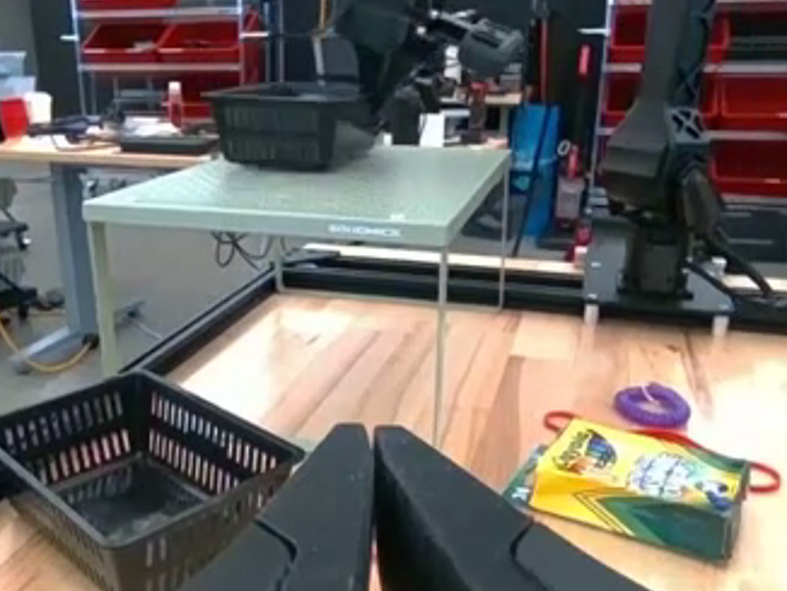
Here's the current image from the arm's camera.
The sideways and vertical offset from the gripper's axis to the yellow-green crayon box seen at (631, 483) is 16.1 cm to the right and 16.0 cm down.
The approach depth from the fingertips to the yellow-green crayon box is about 26.2 cm.
